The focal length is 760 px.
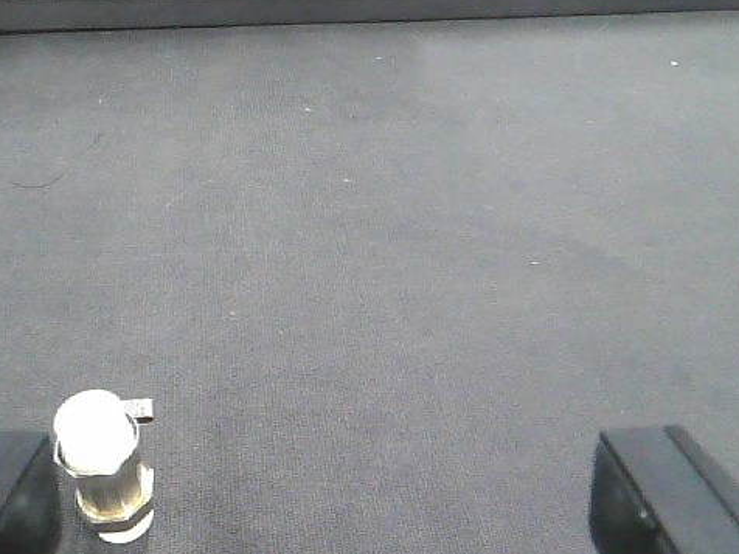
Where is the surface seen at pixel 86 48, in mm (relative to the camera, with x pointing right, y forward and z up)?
(-307, 806, 248)

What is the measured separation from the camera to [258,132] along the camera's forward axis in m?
0.71

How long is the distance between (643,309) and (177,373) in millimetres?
328

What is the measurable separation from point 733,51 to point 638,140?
243 millimetres

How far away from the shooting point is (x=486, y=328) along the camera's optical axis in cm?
53.7

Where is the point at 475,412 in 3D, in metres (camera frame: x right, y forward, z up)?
(0.065, 0.481, -0.084)

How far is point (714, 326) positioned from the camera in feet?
1.81

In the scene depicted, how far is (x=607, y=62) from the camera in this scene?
33.27 inches

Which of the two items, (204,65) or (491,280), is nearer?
(491,280)

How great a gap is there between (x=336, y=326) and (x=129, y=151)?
0.28m

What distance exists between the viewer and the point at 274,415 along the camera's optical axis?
1.537 feet

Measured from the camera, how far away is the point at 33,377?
47.7 cm

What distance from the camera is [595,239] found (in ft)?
2.02

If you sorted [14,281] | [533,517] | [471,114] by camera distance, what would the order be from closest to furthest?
1. [533,517]
2. [14,281]
3. [471,114]

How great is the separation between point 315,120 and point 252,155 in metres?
0.08

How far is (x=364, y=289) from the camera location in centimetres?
56.0

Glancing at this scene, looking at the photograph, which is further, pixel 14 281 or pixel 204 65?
pixel 204 65

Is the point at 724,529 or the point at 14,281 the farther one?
the point at 14,281

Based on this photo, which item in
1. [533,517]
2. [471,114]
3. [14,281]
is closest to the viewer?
[533,517]

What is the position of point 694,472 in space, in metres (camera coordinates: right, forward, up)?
(0.039, 0.096, -0.024)

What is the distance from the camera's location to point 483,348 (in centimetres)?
52.2

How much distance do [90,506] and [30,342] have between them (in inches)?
6.93

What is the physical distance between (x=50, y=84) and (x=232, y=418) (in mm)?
465
